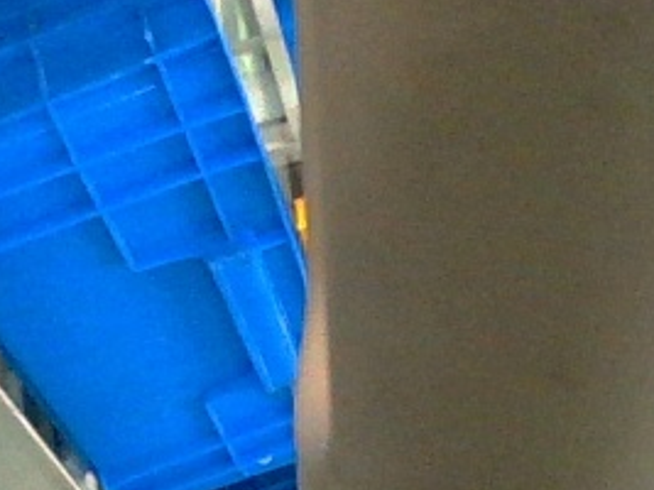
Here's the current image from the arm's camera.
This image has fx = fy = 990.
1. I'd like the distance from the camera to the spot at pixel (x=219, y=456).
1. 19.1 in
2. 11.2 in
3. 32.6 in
1. 19.1 in
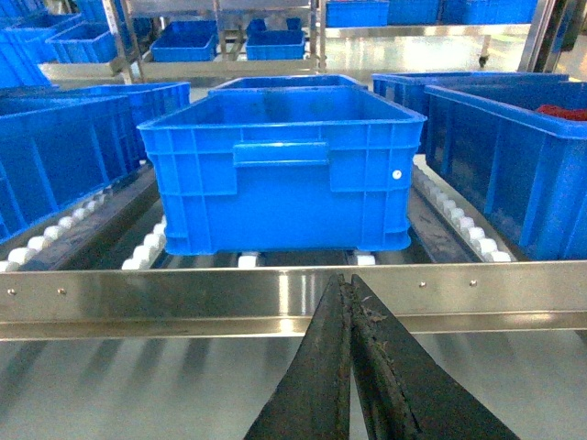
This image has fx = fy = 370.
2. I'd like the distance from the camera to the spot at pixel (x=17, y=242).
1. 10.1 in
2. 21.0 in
2. 21.0 in
